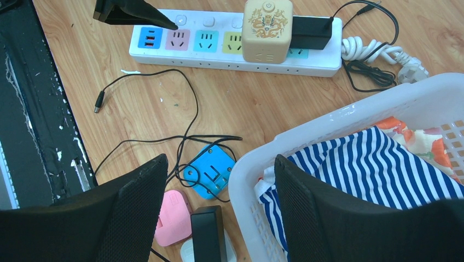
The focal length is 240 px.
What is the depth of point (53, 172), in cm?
35.3
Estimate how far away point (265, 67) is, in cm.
32.8
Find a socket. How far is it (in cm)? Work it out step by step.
Position in the image: (178, 40)
Edge pixels: (167, 38), (189, 40)
Size in pixels = sqrt((189 - 167)^2 + (40 - 38)^2) = 22 px
Real size ≈ 3.3 cm
Distance = focal length * real size / size in pixels = 240 * 3.3 / 22 = 36.0 cm
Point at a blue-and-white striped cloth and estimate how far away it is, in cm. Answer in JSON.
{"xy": [360, 162], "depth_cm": 26.1}
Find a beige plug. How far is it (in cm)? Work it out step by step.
Position in the image: (268, 15)
Edge pixels: (242, 31), (291, 31)
Size in pixels = 291 - 242 = 49 px
Real size ≈ 5.5 cm
Distance = focal length * real size / size in pixels = 240 * 5.5 / 49 = 26.9 cm
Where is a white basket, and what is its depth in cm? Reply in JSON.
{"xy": [424, 103], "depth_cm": 23.8}
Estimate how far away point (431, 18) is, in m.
0.342
